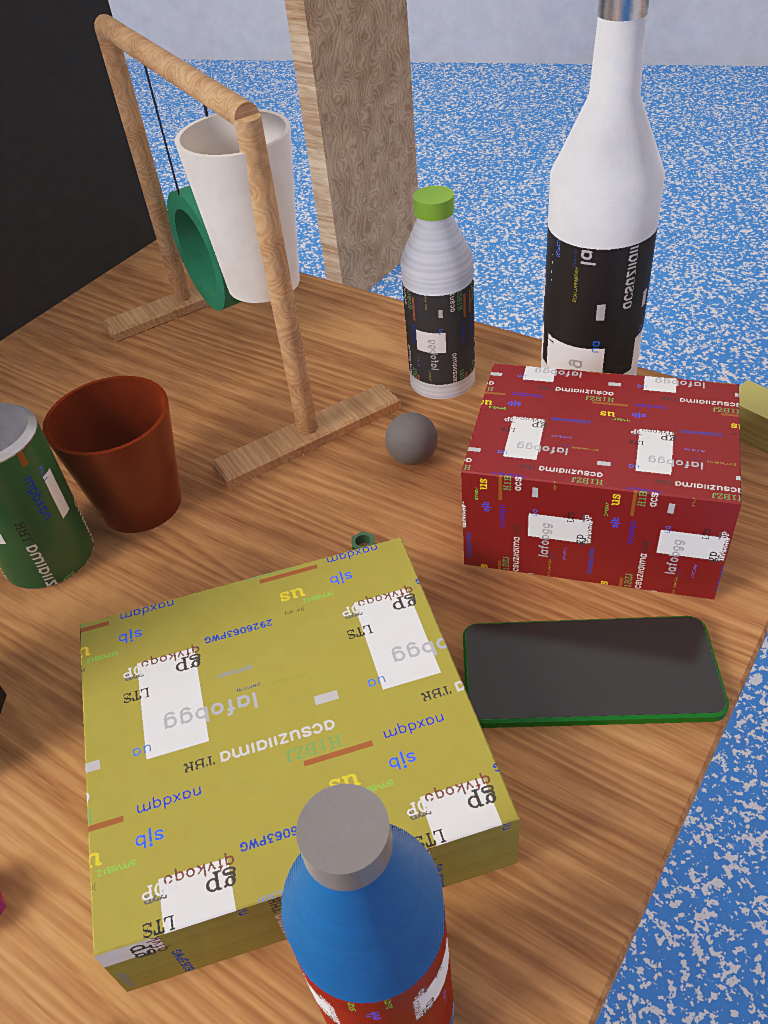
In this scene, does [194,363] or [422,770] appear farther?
[194,363]

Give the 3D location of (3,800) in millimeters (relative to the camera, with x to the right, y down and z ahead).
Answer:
(-221, 168, 506)

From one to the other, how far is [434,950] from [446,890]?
13.9 centimetres

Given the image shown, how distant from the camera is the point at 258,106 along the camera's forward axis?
11.422 ft

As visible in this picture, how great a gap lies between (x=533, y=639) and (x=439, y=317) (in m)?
0.271

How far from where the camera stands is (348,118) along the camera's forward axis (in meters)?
2.087

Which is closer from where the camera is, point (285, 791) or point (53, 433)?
point (285, 791)

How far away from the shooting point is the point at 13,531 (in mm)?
574

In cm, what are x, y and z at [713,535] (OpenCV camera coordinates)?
(19.8, 1.4, 52.2)

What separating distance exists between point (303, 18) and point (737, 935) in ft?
6.161

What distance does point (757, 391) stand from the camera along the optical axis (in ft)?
2.157

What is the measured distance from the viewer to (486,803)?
0.424 m

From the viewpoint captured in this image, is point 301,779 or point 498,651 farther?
point 498,651

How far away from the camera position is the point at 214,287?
2.578ft

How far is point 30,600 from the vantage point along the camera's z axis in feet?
2.013

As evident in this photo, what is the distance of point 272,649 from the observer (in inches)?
19.69

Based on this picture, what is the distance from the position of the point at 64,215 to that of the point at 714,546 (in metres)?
0.700

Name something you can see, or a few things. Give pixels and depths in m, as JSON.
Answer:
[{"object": "cup", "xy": [233, 198], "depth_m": 0.559}, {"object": "box", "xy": [259, 741], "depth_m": 0.459}]
